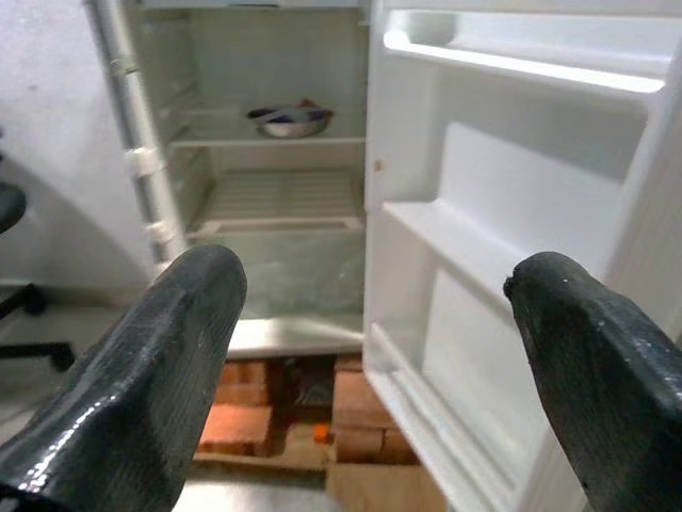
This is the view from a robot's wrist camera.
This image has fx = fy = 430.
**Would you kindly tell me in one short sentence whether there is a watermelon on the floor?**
No, there is no watermelon on the floor.

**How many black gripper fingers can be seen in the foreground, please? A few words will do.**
Two gripper fingers

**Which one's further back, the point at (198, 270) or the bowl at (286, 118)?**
bowl at (286, 118)

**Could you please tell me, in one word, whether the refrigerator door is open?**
Yes

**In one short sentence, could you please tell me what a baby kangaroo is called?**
A baby kangaroo is called a joey.

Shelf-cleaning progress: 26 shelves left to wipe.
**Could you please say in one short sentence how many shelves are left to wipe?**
There are 26 shelves left to wipe.

